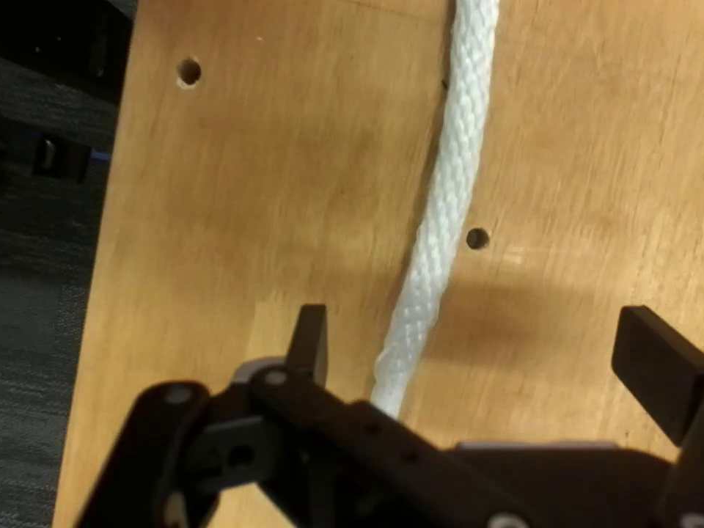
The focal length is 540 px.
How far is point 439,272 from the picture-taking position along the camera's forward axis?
21.0 cm

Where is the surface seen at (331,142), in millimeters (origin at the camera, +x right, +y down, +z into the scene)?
(-8, -48, 216)

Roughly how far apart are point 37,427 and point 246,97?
106.0 cm

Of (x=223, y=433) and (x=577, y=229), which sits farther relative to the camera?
(x=577, y=229)

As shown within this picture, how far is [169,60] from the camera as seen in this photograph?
0.698 ft

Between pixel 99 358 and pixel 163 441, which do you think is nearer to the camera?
pixel 163 441

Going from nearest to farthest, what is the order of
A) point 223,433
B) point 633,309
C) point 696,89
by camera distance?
point 223,433, point 633,309, point 696,89

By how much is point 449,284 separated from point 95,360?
15.0cm

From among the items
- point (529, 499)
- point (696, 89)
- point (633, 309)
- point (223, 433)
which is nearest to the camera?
point (529, 499)

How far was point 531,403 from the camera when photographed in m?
0.228

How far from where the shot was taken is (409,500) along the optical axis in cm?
7.5

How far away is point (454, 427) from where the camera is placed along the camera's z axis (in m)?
0.230

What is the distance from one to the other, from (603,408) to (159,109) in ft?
0.729

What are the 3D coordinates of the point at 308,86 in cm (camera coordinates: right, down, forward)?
(-1.7, -7.0, 21.3)

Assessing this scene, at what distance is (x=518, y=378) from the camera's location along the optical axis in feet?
0.745

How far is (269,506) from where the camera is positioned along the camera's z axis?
234 mm

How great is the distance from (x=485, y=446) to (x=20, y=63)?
20.36 inches

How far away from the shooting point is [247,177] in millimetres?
218

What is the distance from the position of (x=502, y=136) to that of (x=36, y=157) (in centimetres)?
22.5

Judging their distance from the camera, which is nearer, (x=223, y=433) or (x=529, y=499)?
(x=529, y=499)

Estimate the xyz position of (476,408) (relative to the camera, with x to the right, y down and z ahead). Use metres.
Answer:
(0.053, 0.062, 0.229)

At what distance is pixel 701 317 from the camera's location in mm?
224

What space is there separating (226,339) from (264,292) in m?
0.025
